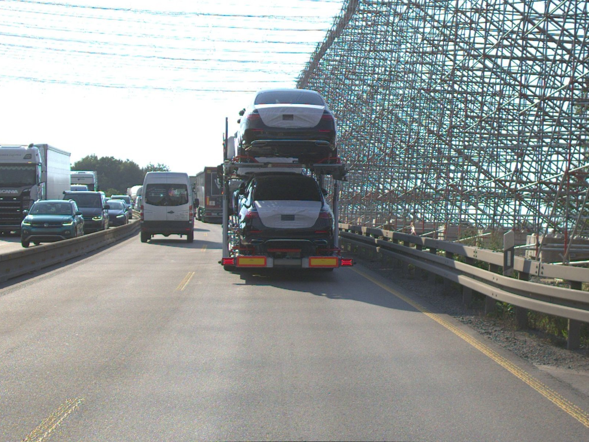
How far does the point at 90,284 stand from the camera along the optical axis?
73.6 ft

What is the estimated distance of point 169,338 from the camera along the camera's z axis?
14.1 m

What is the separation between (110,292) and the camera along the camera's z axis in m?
20.8

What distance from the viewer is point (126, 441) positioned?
8.09 meters

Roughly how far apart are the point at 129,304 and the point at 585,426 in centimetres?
1052

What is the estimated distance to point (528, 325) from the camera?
1517 centimetres

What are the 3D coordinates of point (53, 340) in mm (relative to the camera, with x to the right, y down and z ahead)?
(-2600, 1281, 13665)

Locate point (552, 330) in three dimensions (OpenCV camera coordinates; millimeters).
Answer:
(3154, 1337, 15430)

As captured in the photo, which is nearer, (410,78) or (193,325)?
(193,325)

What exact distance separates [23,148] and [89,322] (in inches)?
1513

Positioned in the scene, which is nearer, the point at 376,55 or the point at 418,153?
the point at 418,153

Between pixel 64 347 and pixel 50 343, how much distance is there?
486mm

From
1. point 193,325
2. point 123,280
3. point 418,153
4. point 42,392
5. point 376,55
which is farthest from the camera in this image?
point 376,55

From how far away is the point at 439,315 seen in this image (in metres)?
17.4

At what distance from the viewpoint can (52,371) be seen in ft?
36.6

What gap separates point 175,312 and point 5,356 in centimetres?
526

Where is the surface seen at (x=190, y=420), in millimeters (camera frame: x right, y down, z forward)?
(-736, 1403, 8962)

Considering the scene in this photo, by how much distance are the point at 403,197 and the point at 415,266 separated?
119ft

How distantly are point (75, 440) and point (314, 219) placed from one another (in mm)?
15675

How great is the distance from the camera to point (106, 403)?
31.5ft

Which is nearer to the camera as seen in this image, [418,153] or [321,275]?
[321,275]

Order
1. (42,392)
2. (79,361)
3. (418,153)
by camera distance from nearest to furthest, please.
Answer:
(42,392), (79,361), (418,153)

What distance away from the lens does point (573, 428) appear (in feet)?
28.8
